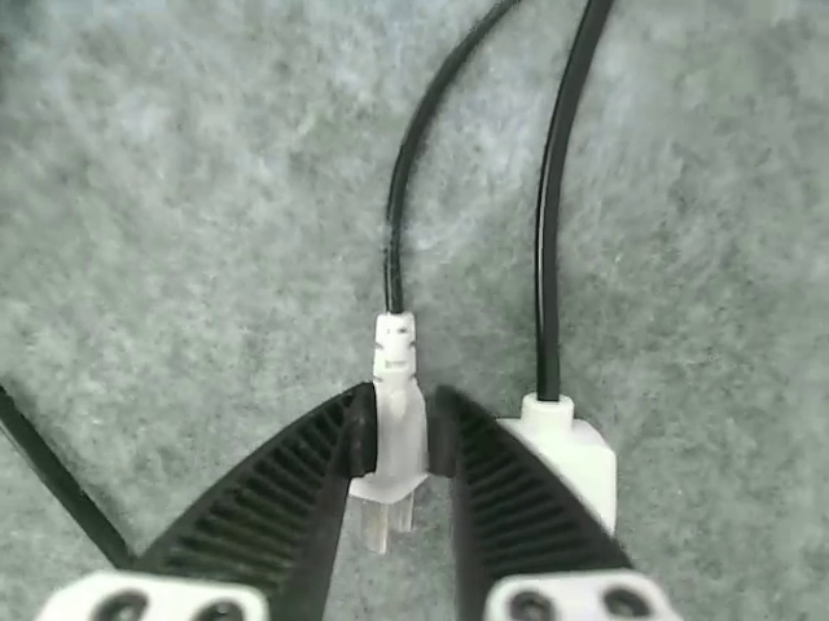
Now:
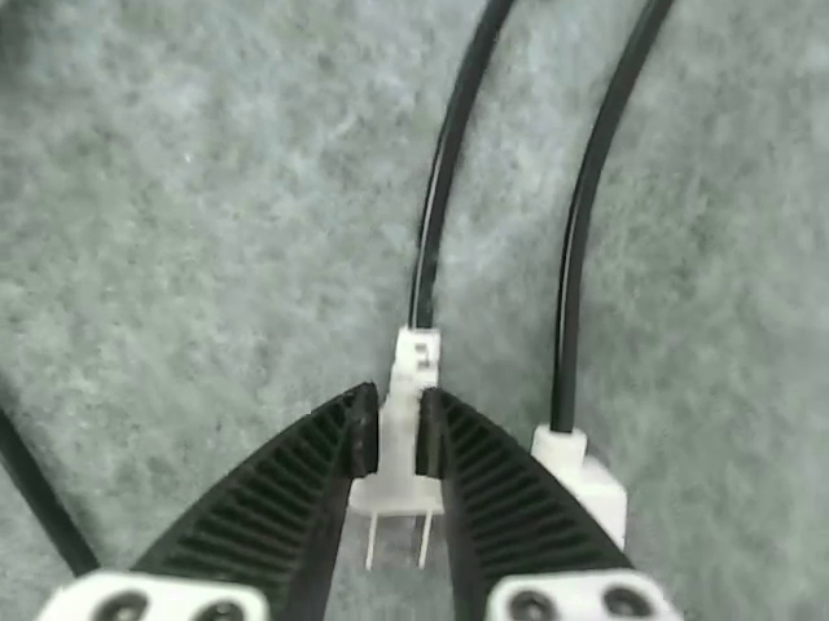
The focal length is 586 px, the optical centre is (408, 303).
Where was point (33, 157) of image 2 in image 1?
[20, 186]
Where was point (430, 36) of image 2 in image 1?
[381, 29]
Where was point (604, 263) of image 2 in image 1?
[580, 234]
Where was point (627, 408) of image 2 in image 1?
[616, 374]
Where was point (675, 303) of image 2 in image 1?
[658, 266]
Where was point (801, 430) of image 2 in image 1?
[801, 384]
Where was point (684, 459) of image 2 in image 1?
[679, 420]
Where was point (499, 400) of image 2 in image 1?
[485, 376]
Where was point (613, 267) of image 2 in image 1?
[589, 237]
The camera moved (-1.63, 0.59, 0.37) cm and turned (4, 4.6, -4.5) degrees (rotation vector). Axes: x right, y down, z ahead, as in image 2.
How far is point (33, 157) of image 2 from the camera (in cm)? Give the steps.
Match in image 1: (20, 186)
Lens distortion: small
With the camera's turn undone = (20, 186) rotated by (-4, -4.6, 4.5) degrees = (-36, 189)
Parallax in x = -36 - 33 = -69 px
Pixels from centre = -36 - 408 = -444 px
Depth = (focal length × move right - pixels from centre × move ahead) / parallax = (586 × (-1.63) - (-444) × 0.37) / (-69) = (-955.18 - (-164.28)) / (-69) = -790.9 / (-69) = 11.5 cm
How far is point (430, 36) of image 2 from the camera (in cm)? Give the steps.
Match in image 1: (381, 29)
Lens distortion: small
With the camera's turn undone = (381, 29) rotated by (-4, -4.6, 4.5) degrees = (355, 73)
Parallax in x = 355 - 430 = -75 px
Pixels from centre = 355 - 408 = -53 px
Depth = (focal length × move right - pixels from centre × move ahead) / parallax = (586 × (-1.63) - (-53) × 0.37) / (-75) = (-955.18 - (-19.61)) / (-75) = -935.57 / (-75) = 12.5 cm
